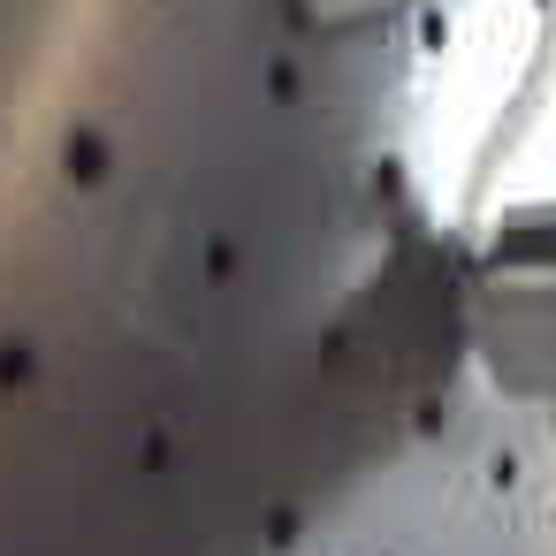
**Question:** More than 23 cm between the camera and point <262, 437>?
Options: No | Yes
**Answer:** No

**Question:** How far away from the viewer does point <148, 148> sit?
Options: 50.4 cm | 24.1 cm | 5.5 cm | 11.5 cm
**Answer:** 11.5 cm

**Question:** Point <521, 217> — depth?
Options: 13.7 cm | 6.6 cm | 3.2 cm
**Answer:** 13.7 cm

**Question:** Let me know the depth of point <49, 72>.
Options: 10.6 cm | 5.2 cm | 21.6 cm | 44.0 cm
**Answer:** 10.6 cm

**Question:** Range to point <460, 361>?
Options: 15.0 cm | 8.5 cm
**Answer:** 15.0 cm

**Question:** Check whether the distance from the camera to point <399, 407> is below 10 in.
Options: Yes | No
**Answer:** Yes

